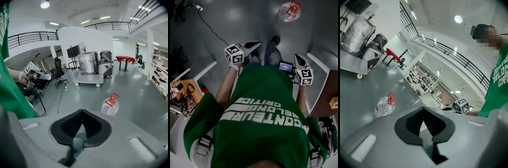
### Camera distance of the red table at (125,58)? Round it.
1.8 metres

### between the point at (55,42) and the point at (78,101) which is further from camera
The point at (55,42)

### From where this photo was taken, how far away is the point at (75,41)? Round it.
2.9 metres

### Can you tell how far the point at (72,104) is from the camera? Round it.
1.2 metres

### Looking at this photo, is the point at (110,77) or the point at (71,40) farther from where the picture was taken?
The point at (71,40)

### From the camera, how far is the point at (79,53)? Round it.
3.0 metres

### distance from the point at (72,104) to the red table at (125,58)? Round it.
2.9 metres

